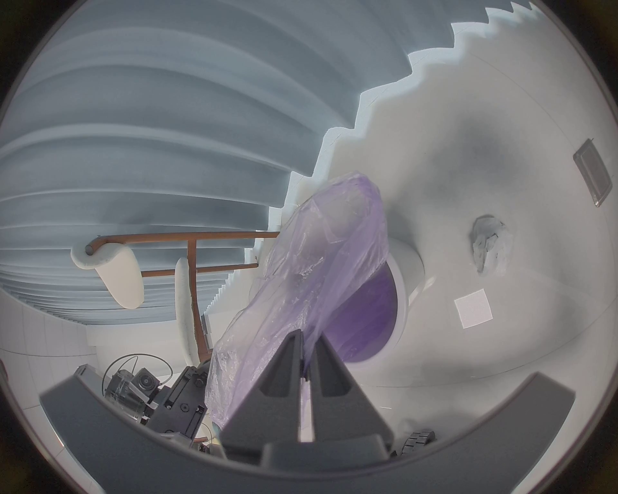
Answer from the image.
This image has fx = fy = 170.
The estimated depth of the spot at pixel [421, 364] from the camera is 322 millimetres.
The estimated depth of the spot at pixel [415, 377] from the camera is 329 millimetres.
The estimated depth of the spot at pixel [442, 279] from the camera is 306 millimetres.
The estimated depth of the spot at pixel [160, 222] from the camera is 490 millimetres.
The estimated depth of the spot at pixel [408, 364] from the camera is 347 millimetres.
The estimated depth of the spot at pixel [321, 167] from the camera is 573 millimetres.
